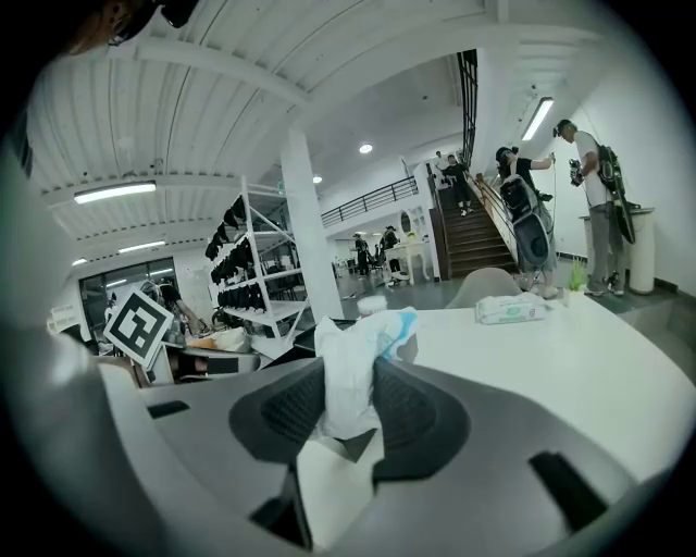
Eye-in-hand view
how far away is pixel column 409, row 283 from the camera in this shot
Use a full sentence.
The picture puts pixel column 409, row 283 at a depth of 3.24 metres.
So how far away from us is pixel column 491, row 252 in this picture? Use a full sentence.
In this image, the depth of pixel column 491, row 252 is roughly 2.59 metres.
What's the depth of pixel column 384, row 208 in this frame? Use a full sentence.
Relative to the camera, pixel column 384, row 208 sits at a depth of 6.82 metres.
